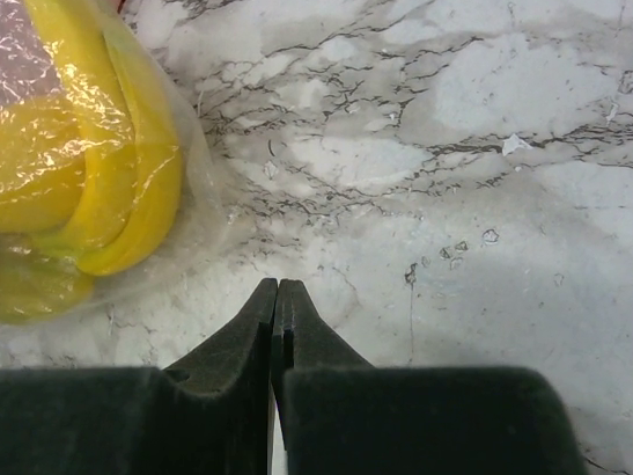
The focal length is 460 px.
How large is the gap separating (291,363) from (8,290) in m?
0.221

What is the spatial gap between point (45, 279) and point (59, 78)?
0.346 feet

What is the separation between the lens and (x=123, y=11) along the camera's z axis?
1.183 ft

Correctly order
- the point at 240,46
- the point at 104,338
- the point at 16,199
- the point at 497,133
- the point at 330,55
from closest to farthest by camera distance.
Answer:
the point at 497,133 < the point at 16,199 < the point at 330,55 < the point at 240,46 < the point at 104,338

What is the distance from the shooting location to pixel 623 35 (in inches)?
6.57

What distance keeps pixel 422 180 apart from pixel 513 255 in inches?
1.94

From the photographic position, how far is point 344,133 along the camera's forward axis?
226 mm

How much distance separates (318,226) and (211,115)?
0.113 m

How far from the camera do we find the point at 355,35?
23.1 cm

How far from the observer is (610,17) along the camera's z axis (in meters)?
0.170

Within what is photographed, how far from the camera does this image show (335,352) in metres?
0.086

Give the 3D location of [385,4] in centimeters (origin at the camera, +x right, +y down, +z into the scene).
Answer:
(3.4, -11.6, 22.4)

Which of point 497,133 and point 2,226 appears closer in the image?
point 497,133

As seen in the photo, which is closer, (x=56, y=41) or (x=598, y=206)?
(x=598, y=206)

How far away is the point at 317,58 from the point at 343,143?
54 millimetres

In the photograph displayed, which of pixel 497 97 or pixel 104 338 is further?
pixel 104 338

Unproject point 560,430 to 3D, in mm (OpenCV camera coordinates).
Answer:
(17, 14, 33)

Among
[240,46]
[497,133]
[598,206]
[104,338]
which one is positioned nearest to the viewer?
[598,206]

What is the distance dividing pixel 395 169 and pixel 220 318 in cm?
12.5

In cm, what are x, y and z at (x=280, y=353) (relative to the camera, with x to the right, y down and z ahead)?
(-0.7, 2.2, 8.7)

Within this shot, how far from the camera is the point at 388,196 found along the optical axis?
0.208 metres

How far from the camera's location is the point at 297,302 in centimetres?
11.8

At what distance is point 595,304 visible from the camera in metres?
0.159
